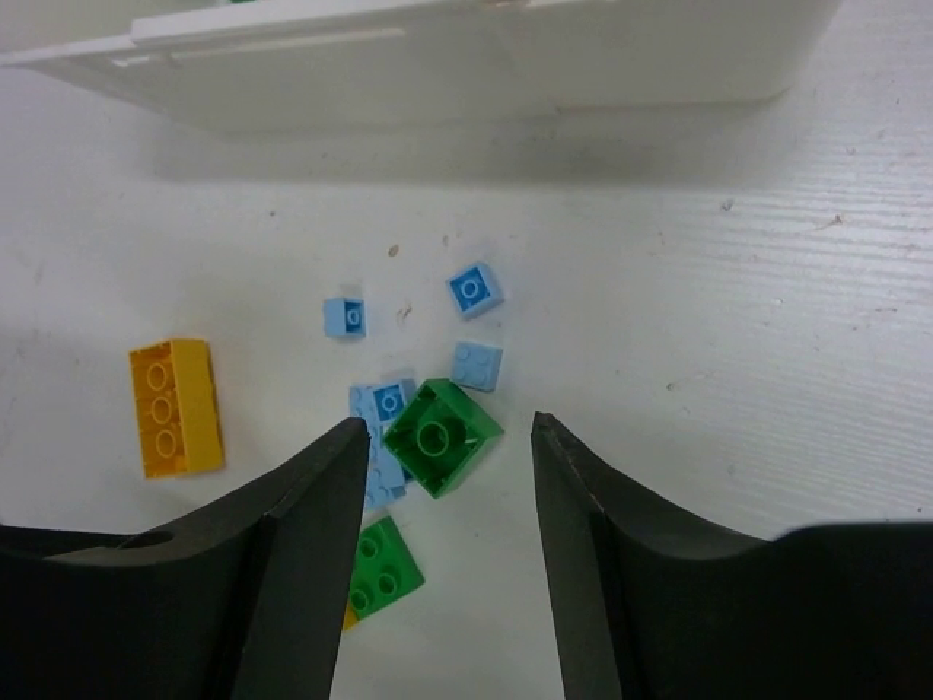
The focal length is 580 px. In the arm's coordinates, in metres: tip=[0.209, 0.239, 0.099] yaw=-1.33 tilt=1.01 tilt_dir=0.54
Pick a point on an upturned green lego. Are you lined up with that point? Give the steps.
Upturned green lego: at (440, 438)
Where the gripper would land if lowered straight down: (540, 417)
Gap right in the image ≈ -0.035 m
Gap up in the image ≈ -0.008 m
Image right, in the arm's axes = (cos(yaw), sin(yaw)) = (cos(-1.33), sin(-1.33)) = (0.238, -0.971)
Image up, in the arm's axes = (-sin(yaw), cos(yaw)) = (0.971, 0.238)
Move = gap right × image right + gap up × image up = -0.035 × (0.238, -0.971) + (-0.008) × (0.971, 0.238) = (-0.016, 0.032) m
Goal = tip + move = (0.209, 0.239) + (-0.016, 0.032) = (0.193, 0.271) m
Length of the move = √((-0.016)² + 0.032²) = 0.036 m
Lined up (within 0.02 m)? 0.036 ≥ 0.02, so no
